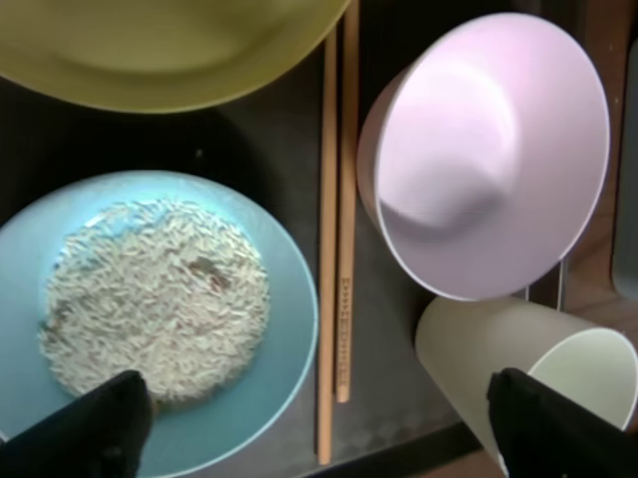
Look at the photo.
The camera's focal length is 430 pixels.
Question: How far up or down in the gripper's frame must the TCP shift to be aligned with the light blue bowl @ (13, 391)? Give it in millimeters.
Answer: 51 millimeters down.

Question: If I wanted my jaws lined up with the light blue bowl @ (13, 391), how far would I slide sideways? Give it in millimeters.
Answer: 114 millimeters to the left.

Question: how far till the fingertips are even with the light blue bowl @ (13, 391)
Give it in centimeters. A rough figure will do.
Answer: Approximately 5 centimeters.

